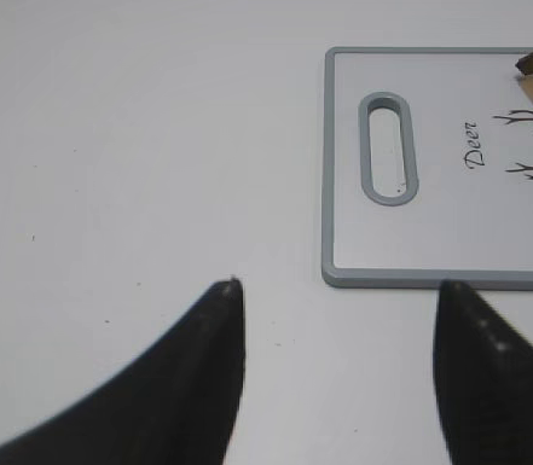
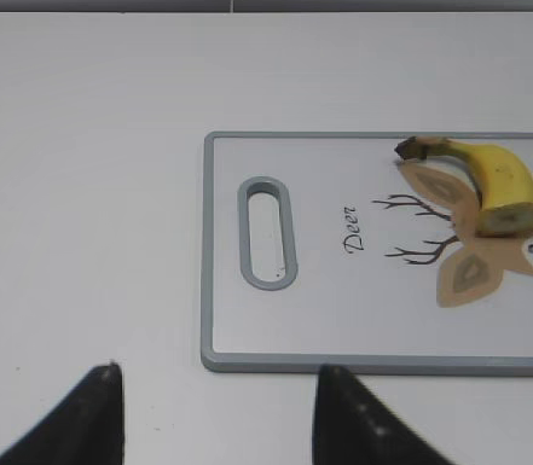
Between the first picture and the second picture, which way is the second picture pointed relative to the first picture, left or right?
right
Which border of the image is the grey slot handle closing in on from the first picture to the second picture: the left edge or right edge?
left edge
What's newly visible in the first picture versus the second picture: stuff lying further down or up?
down
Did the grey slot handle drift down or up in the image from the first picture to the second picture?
down
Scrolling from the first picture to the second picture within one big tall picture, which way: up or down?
up
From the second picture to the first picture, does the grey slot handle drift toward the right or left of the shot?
right
